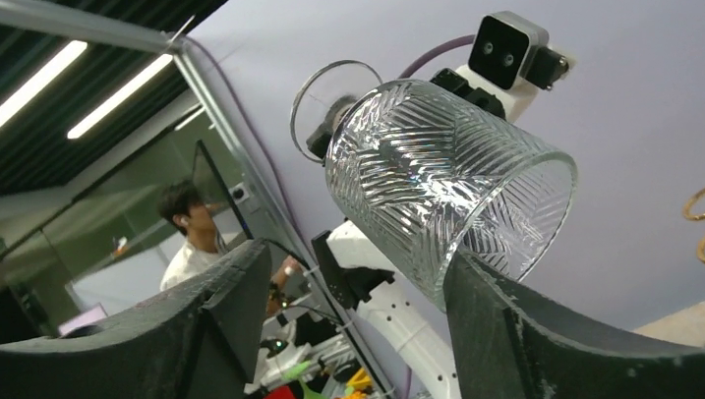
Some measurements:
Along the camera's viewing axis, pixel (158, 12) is 2629 mm out.
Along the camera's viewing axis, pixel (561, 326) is 75 mm out.
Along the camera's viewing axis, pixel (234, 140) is 893 mm out.
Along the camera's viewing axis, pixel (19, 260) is 4529 mm out.
